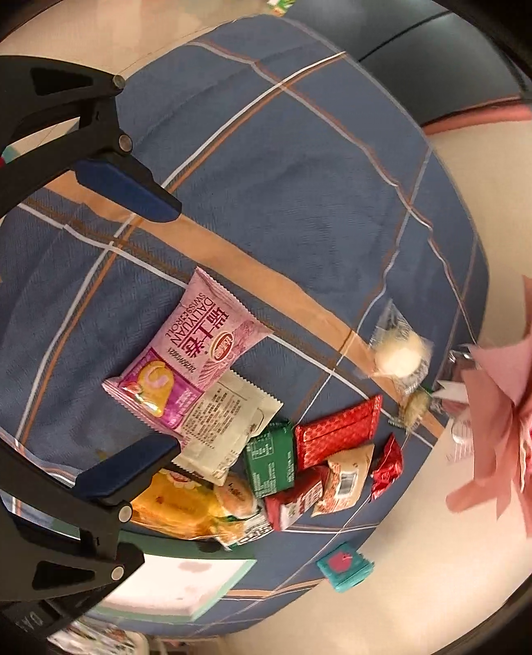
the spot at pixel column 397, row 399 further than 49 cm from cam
no
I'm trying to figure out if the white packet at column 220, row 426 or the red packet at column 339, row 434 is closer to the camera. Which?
the white packet
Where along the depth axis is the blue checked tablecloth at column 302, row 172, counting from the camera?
roughly 18.8 cm
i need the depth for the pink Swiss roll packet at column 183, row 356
roughly 14.3 cm
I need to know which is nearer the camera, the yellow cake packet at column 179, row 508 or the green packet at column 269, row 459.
the yellow cake packet
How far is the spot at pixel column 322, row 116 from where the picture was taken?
roughly 18.8 cm
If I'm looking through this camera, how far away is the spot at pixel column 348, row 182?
roughly 20.7 cm
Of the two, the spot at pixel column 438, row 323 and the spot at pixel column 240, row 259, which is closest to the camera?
the spot at pixel column 240, row 259
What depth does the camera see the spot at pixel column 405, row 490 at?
roughly 35.7 cm
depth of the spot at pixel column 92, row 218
roughly 13.5 cm
